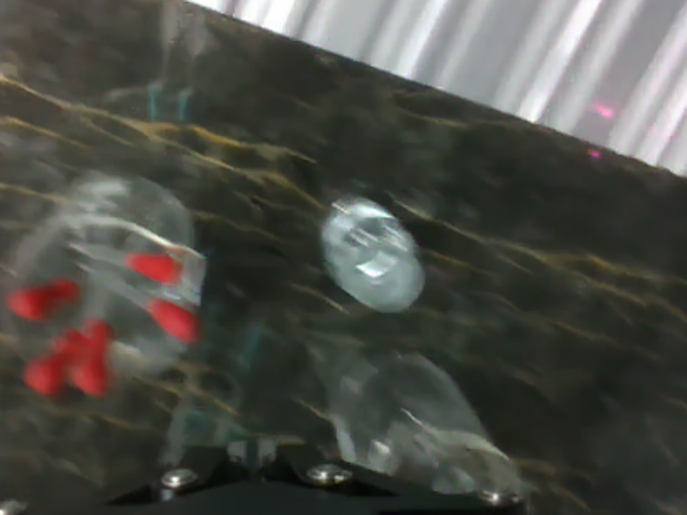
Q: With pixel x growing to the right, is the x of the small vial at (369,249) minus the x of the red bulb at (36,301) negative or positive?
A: Positive
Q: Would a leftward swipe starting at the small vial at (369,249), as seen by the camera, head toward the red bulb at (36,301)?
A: Yes
